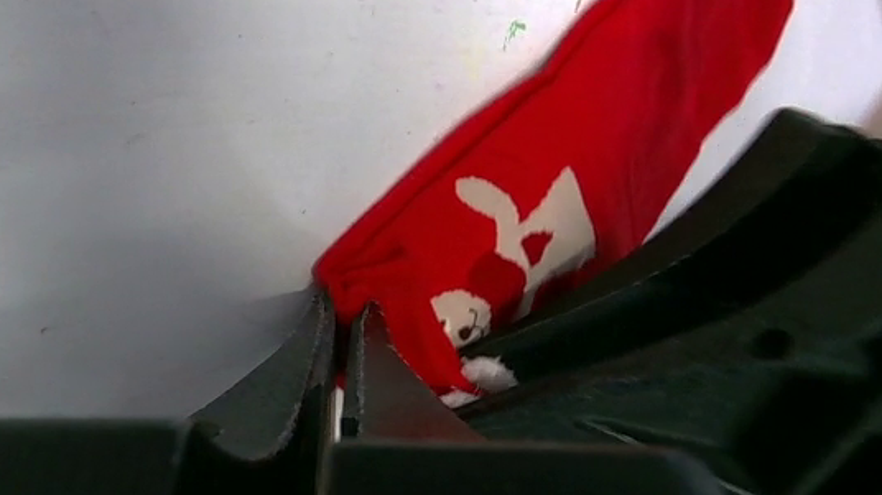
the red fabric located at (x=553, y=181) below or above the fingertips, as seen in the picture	above
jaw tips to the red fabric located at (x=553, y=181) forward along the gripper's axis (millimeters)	49
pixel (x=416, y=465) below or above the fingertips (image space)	below
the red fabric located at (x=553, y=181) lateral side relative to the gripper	right
